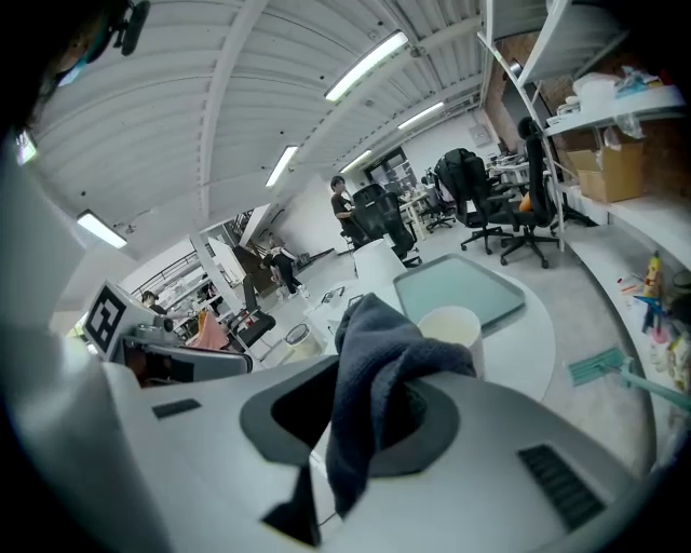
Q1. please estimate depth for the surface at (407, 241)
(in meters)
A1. 1.645

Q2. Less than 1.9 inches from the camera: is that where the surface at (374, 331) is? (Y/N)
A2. N.

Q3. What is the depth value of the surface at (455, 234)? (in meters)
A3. 2.368

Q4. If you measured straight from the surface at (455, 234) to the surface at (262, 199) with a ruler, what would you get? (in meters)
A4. 4.736

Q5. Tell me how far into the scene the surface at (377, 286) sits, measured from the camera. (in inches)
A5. 23.6

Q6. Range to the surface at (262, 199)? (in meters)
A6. 4.029

